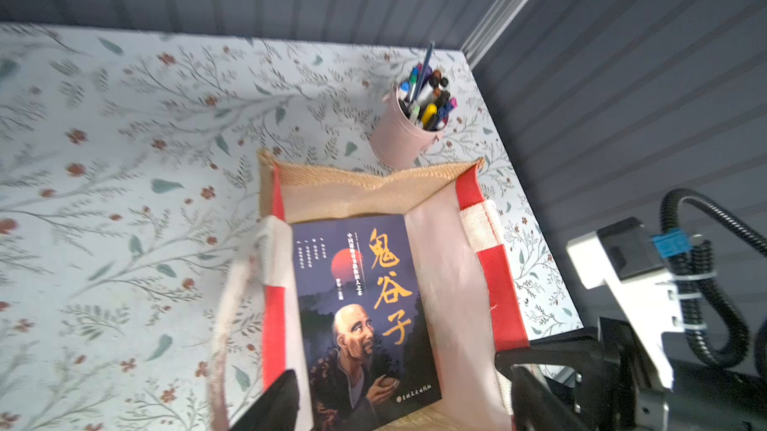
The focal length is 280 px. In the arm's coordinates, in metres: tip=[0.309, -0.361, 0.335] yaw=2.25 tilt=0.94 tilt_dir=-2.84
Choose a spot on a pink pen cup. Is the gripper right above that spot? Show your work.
Pink pen cup: at (410, 131)
Spot straight below the gripper: (304, 356)
Gap right in the picture ≈ 0.117 m
Gap up in the picture ≈ 0.286 m
Picture right, in the arm's axes = (cos(yaw), sin(yaw)) = (cos(2.25), sin(2.25)) = (-0.628, 0.778)
Picture up, in the arm's axes = (-sin(yaw), cos(yaw)) = (-0.778, -0.628)
Move = gap right × picture right + gap up × picture up = 0.117 × (-0.628, 0.778) + 0.286 × (-0.778, -0.628) = (-0.296, -0.089) m
Goal = tip + move = (0.309, -0.361) + (-0.296, -0.089) = (0.013, -0.450) m
Length of the move = √((-0.296)² + (-0.089)²) = 0.309 m
Lined up (within 0.02 m)? 0.309 ≥ 0.02, so no
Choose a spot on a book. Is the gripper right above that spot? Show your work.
Book: at (363, 319)
Spot straight below the gripper: (304, 356)
Gap right in the picture ≈ 0.056 m
Gap up in the picture ≈ 0.032 m
Picture right, in the arm's axes = (cos(yaw), sin(yaw)) = (cos(2.25), sin(2.25)) = (-0.628, 0.778)
Picture up, in the arm's axes = (-sin(yaw), cos(yaw)) = (-0.778, -0.628)
Move = gap right × picture right + gap up × picture up = 0.056 × (-0.628, 0.778) + 0.032 × (-0.778, -0.628) = (-0.060, 0.023) m
Goal = tip + move = (0.309, -0.361) + (-0.060, 0.023) = (0.249, -0.338) m
Length of the move = √((-0.060)² + 0.023²) = 0.064 m
Lined up (within 0.02 m)? 0.064 ≥ 0.02, so no
